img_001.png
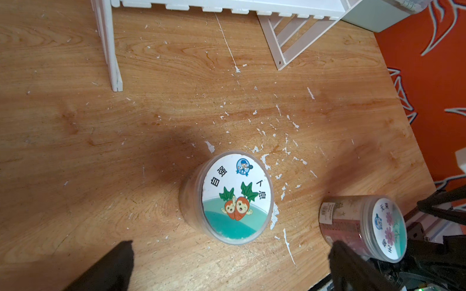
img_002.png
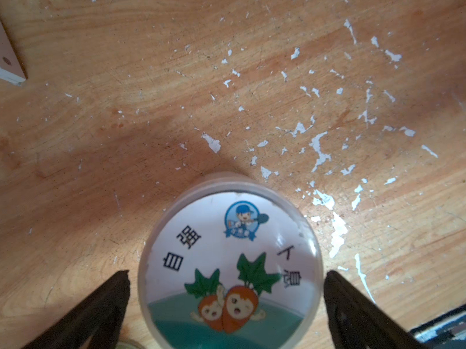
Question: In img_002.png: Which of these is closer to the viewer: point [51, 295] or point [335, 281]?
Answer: point [335, 281]

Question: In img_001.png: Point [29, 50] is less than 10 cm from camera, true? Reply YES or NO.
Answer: NO

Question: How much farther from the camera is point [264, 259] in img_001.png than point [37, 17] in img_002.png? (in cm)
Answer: 14.1 cm

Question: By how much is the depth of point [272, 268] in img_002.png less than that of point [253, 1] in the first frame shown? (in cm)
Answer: 9.7 cm

